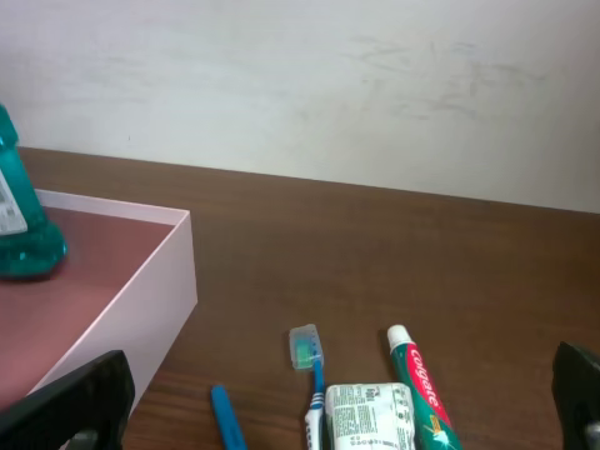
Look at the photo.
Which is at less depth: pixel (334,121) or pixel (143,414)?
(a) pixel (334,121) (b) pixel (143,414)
b
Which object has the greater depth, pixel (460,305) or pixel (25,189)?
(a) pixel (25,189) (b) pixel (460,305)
b
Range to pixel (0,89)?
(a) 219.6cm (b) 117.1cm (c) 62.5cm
c
